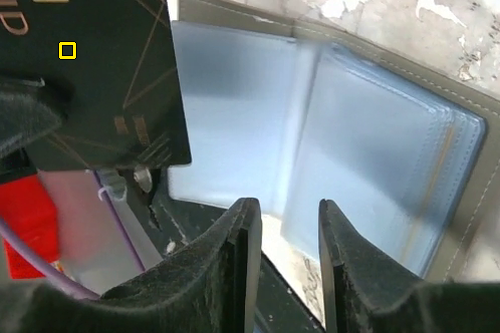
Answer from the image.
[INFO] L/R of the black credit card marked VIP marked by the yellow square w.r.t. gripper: left
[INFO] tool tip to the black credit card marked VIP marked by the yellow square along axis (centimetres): 1.5
